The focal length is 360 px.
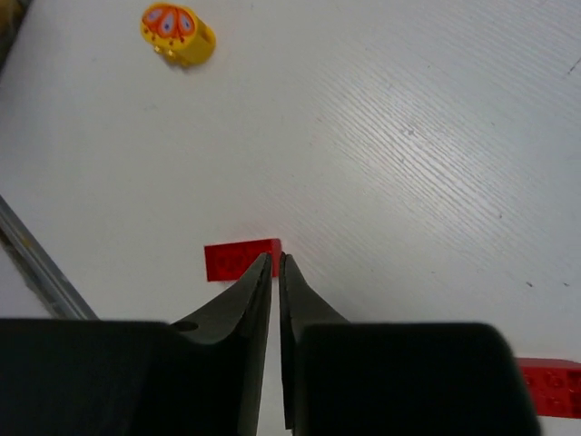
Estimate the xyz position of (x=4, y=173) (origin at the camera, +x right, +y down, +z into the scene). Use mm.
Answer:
(-346, -61, 425)

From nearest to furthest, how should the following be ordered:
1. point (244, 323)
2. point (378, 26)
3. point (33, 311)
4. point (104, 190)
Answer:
1. point (244, 323)
2. point (378, 26)
3. point (104, 190)
4. point (33, 311)

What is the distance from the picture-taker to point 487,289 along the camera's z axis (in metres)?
0.259

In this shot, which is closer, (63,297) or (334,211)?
(334,211)

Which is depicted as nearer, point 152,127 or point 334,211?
point 334,211

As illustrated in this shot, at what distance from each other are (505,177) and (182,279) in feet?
0.943

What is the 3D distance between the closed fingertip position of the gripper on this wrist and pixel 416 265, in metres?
0.163

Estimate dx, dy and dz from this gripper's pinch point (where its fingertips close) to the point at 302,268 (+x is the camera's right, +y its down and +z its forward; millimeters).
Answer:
(16, 22, 154)

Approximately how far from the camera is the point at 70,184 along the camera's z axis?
39.1 cm

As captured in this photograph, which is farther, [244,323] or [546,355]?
[546,355]

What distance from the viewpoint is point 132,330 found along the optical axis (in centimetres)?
3.3

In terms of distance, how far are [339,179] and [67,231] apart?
0.306 metres

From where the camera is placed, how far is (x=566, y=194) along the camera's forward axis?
0.803 ft

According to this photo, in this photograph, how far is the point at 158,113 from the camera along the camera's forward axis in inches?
13.97

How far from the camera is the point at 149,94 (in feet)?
1.178

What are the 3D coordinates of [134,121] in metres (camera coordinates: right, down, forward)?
(-0.161, -0.105, 0.364)

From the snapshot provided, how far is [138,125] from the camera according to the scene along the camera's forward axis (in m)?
0.362

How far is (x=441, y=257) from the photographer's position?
0.269 m

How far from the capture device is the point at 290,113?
12.21 inches

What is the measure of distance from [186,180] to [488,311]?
28.0 centimetres

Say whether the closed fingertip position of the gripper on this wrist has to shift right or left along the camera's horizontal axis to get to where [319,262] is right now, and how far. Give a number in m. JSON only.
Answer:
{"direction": "right", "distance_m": 0.030}

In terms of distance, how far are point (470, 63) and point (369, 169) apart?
108 mm

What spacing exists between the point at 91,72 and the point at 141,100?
0.079 metres

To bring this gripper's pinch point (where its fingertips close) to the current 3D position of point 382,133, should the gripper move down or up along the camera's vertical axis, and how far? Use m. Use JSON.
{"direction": "up", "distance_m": 0.089}

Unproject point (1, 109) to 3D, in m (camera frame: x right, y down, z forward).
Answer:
(-0.353, -0.139, 0.430)

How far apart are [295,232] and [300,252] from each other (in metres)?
0.018

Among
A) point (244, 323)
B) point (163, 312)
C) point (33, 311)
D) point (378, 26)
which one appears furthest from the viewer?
point (33, 311)
